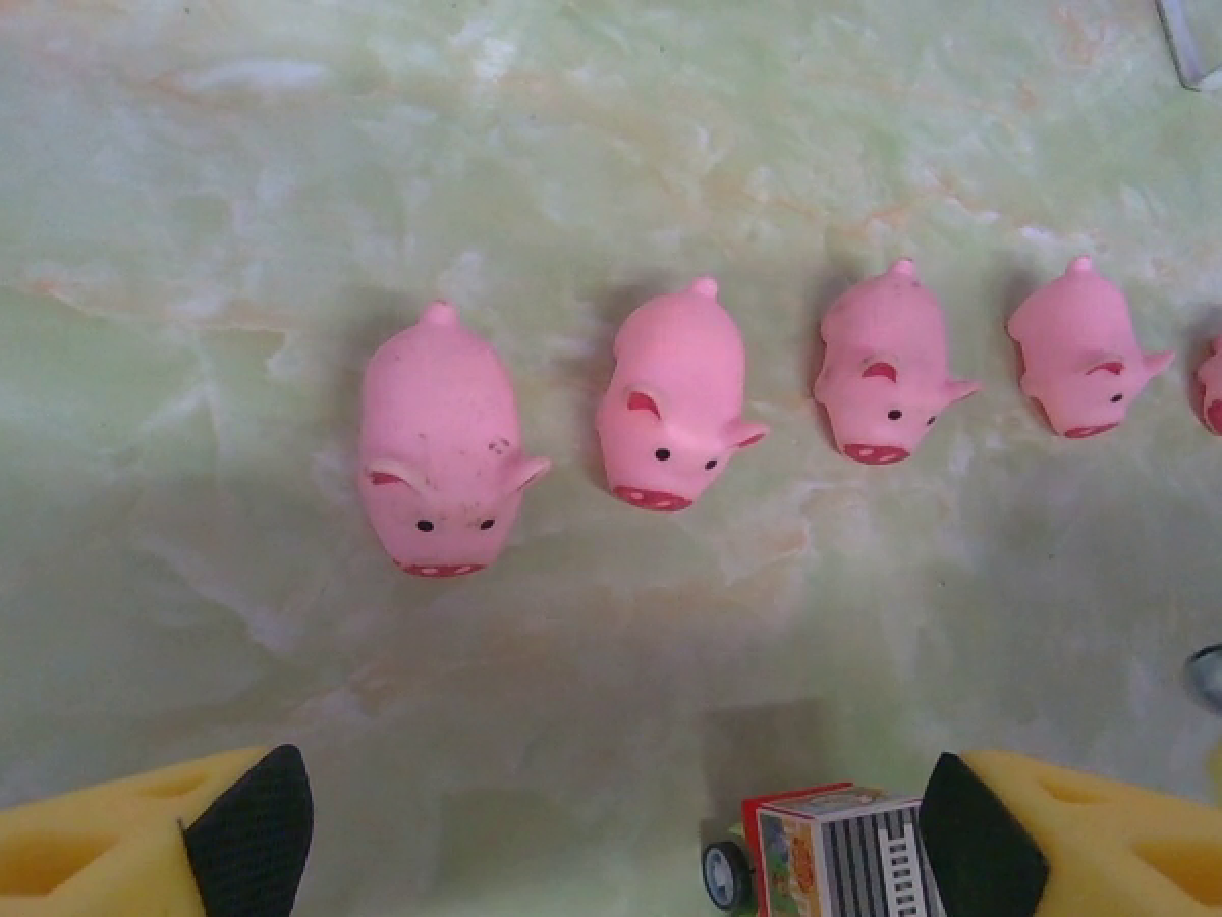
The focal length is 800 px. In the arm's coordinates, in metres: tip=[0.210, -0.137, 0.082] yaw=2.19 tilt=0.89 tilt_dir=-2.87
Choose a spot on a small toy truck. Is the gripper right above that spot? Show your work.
Small toy truck: at (825, 887)
Where the gripper would land: (484, 740)
Offset right in the image ≈ 0.052 m
Offset up in the image ≈ -0.024 m
Image right, in the arm's axes = (cos(yaw), sin(yaw)) = (cos(2.19), sin(2.19)) = (-0.580, 0.814)
Image up, in the arm's axes = (-sin(yaw), cos(yaw)) = (-0.814, -0.580)
Move = offset right · image right + offset up · image up = 0.052 · (-0.580, 0.814) + (-0.024) · (-0.814, -0.580) = (-0.011, 0.056) m
New position = tip + move = (0.210, -0.137) + (-0.011, 0.056) = (0.199, -0.081) m
Distance to move = √((-0.011)² + 0.056²) = 0.057 m
Lined up (within 0.02 m)? 0.057 ≥ 0.02, so no
